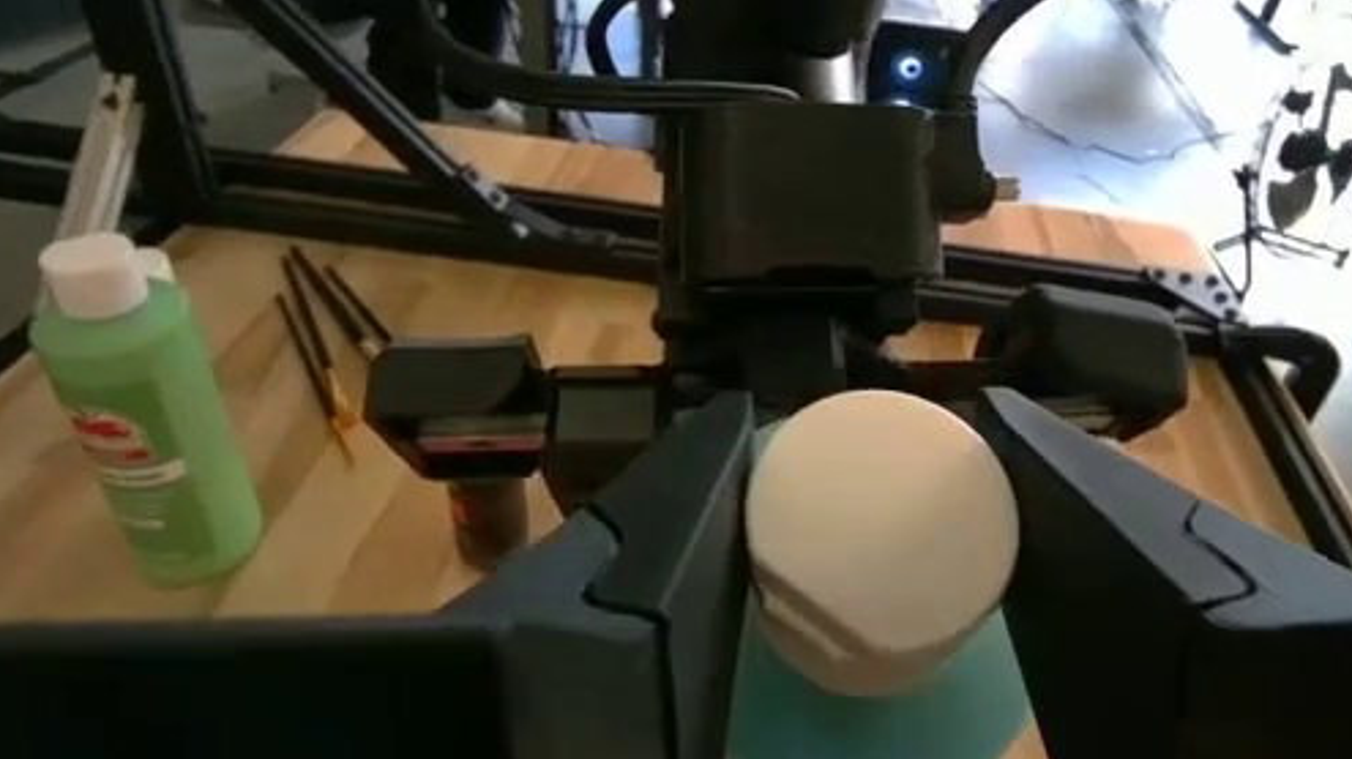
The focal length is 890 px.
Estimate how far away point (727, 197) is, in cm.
16.1
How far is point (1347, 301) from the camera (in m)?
2.33
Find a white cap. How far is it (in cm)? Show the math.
Location: (88, 266)
Opposite edges: (81, 235), (109, 318)
Size in the image = √((109 − 81)² + (318 − 235)²) = 88 px
Physical size ≈ 3.1 cm
Depth = focal length × physical size / size in the image = 890 × 3.1 / 88 = 31.4 cm
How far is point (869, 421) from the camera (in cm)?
8.8
